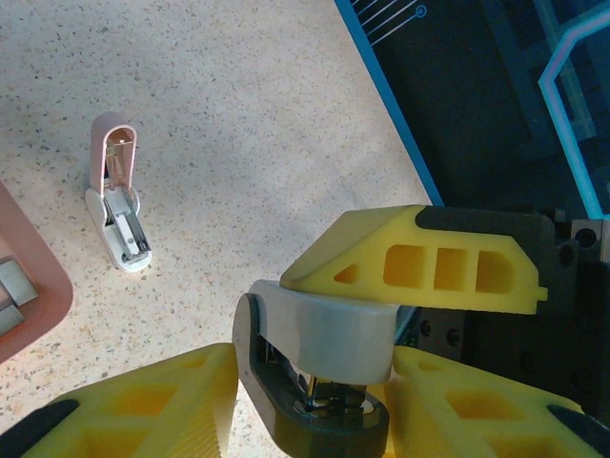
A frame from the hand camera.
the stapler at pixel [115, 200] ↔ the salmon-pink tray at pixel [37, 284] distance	7.1cm
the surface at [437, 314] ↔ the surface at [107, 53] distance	32.0cm
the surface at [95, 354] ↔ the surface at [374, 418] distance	23.5cm
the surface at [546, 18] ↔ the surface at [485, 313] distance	55.5cm
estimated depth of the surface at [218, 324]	31.7cm
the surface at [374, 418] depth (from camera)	8.0cm
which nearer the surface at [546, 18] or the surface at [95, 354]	the surface at [95, 354]
